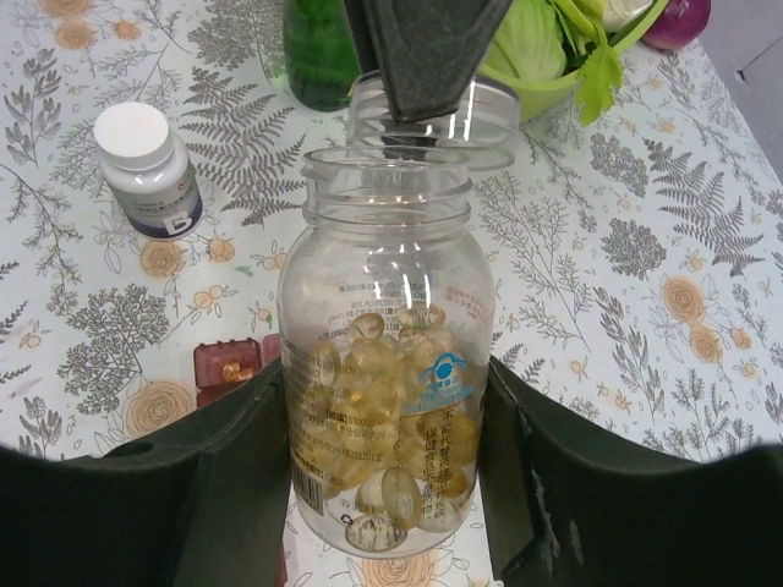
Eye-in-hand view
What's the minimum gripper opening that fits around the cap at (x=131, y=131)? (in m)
0.038 m wide.
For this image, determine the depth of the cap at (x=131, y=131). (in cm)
It's about 26.4 cm away.
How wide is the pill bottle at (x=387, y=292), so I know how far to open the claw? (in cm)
My estimate is 4.7 cm.
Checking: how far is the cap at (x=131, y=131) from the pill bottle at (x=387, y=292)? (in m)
Just about 0.241 m.
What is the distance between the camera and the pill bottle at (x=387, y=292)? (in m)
0.093 m.
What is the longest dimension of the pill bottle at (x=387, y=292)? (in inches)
Somewhere around 3.7 in.
